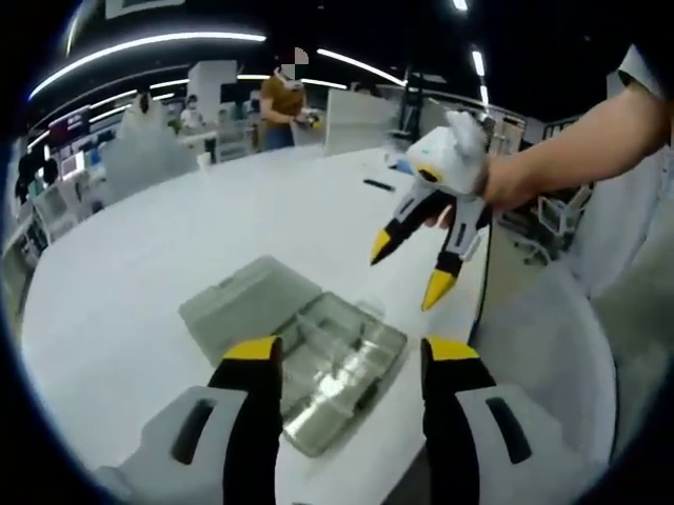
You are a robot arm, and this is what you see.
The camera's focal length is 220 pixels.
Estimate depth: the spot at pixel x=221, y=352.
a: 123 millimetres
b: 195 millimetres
b
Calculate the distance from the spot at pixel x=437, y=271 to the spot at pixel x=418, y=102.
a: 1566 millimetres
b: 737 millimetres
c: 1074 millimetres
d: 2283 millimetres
d
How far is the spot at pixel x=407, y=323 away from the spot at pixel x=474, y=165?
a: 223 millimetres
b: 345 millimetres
a
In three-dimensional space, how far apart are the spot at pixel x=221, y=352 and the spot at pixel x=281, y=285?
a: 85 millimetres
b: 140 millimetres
b
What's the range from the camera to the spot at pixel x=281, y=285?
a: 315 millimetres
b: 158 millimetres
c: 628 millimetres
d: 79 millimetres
a
